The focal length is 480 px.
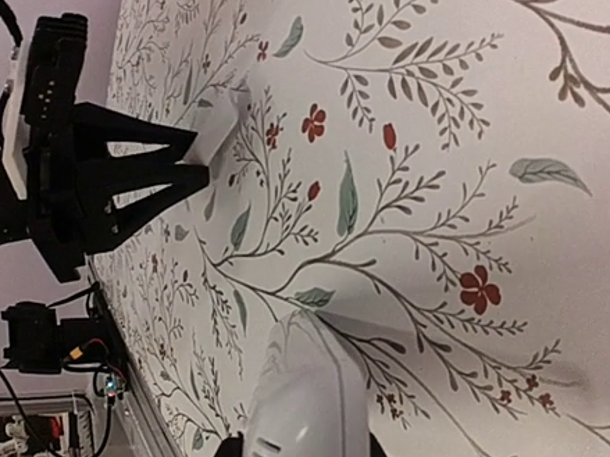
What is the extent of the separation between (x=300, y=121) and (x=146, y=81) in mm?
304

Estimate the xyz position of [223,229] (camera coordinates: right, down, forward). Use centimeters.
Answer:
(-4.9, 0.1, 27.9)

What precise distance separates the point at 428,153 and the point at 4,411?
2.962 ft

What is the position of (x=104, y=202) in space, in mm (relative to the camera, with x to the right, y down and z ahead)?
(-107, -14, 239)

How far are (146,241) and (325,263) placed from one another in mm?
282

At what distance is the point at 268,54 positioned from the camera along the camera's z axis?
0.234m

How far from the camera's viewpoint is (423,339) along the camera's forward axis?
0.488 ft

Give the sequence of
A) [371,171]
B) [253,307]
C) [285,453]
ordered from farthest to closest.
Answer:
1. [253,307]
2. [371,171]
3. [285,453]

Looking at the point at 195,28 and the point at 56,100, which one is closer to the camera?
the point at 56,100

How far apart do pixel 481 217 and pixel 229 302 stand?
17.6cm

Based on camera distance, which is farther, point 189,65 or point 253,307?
point 189,65

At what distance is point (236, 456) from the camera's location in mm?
83

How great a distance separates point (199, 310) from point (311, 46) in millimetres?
192

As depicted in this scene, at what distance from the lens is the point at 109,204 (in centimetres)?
24.5

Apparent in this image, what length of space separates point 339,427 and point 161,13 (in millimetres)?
447

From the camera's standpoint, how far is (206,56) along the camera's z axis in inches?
12.16

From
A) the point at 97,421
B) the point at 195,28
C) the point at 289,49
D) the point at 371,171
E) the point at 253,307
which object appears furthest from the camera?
the point at 97,421

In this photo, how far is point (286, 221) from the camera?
0.718ft

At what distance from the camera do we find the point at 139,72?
0.476m

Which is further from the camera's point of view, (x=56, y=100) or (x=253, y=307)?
(x=253, y=307)

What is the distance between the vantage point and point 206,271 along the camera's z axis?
302 millimetres

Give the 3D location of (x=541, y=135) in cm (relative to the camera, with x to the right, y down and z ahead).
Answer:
(6.3, -2.4, 11.3)

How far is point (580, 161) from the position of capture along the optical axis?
10.4 centimetres
